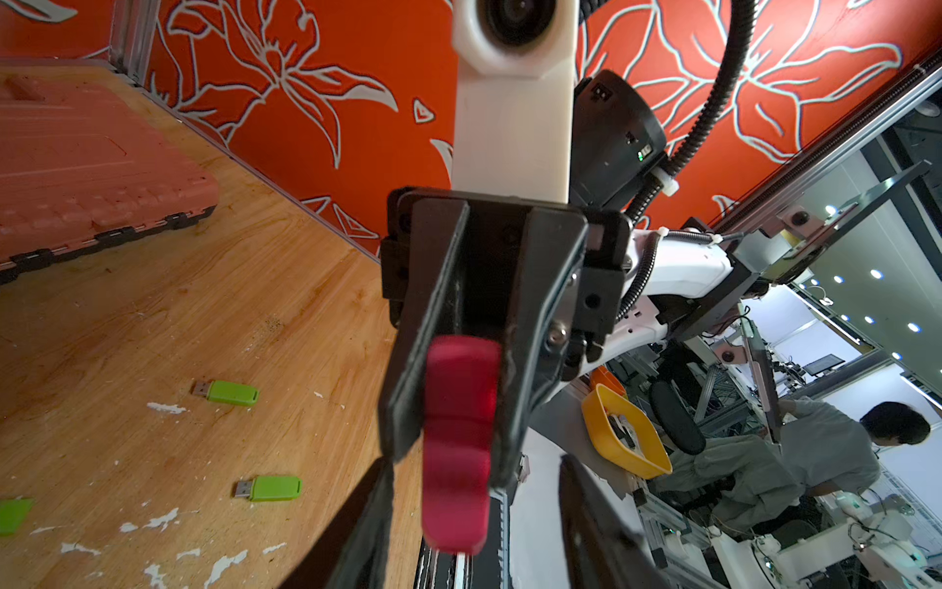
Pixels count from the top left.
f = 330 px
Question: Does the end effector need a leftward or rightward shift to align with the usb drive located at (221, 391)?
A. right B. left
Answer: B.

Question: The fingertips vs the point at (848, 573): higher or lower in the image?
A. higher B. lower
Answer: A.

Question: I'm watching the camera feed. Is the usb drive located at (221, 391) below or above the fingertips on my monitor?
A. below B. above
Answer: B.

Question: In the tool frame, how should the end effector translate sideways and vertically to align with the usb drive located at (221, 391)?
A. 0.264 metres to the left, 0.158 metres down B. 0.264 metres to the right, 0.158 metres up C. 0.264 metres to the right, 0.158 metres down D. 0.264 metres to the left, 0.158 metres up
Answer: A.

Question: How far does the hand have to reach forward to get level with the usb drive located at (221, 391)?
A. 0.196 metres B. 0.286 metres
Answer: A.

